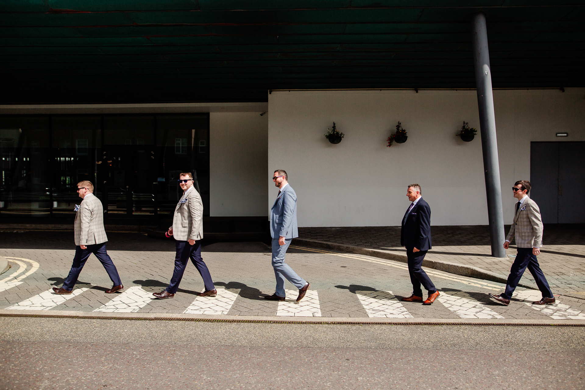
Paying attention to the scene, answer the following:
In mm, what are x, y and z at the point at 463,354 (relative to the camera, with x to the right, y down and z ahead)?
(1628, 1515, 3795)

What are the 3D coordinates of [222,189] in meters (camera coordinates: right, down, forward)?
(-2.70, -0.21, 15.45)

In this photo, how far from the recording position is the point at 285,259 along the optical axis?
848 cm

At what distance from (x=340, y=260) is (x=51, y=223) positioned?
1074 cm

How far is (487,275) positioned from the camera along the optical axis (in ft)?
22.1

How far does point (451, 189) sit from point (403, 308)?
27.7 ft

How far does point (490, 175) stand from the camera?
8.02 m

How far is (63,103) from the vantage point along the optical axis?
14930 mm

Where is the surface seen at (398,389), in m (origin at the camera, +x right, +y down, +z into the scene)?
(0.83, 1.53, 3.15)

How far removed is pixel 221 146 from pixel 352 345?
12318mm

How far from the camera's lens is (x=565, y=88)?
1264 cm

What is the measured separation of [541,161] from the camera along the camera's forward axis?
12.8m

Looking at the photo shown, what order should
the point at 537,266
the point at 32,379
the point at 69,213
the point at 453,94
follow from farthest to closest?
the point at 69,213, the point at 453,94, the point at 537,266, the point at 32,379

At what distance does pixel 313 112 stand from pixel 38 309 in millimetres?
9518

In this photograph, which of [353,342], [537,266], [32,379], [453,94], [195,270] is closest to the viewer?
[32,379]

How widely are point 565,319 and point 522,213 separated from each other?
1368 mm

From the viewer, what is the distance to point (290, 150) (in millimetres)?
12711

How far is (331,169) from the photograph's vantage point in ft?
41.7

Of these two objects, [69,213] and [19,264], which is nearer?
[19,264]

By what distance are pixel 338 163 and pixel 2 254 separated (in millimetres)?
9060

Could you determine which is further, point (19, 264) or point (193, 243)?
point (19, 264)

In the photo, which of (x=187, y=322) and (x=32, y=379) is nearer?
(x=32, y=379)

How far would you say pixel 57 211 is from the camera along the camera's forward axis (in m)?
15.4
